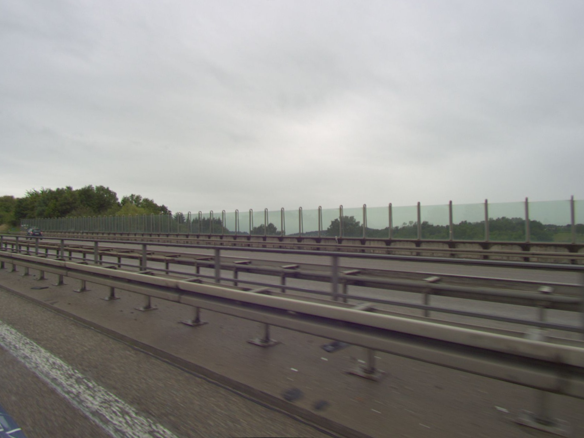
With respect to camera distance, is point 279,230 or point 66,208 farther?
point 66,208

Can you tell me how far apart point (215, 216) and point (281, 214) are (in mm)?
9483

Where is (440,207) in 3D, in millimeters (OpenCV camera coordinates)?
(9547, -709, 23985)

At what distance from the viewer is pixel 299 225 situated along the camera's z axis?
102 ft

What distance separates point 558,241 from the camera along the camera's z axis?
20.2 m

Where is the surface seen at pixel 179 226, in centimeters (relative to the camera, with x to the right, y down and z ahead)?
(-1329, 91, 4211)

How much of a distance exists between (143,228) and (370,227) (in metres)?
32.4

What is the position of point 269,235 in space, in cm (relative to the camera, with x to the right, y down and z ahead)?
(-208, 143, 3288)

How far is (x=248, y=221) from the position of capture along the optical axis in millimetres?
34672

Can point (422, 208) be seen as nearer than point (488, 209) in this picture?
No

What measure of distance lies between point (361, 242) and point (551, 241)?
1115 centimetres

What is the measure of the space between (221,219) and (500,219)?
24.9 metres

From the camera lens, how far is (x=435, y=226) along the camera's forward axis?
24133mm

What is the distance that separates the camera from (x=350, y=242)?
27702mm

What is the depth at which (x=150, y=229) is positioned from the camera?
45.9 metres

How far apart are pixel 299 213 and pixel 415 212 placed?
385 inches

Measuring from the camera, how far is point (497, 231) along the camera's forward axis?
22.0m

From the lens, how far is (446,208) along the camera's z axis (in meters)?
23.8

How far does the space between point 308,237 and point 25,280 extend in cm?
2278

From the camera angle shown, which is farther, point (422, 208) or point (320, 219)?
point (320, 219)

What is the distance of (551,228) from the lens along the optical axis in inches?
804

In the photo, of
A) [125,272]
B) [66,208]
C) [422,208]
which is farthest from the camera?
[66,208]

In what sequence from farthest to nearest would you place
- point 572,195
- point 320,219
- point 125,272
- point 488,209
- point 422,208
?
point 320,219 → point 422,208 → point 488,209 → point 572,195 → point 125,272
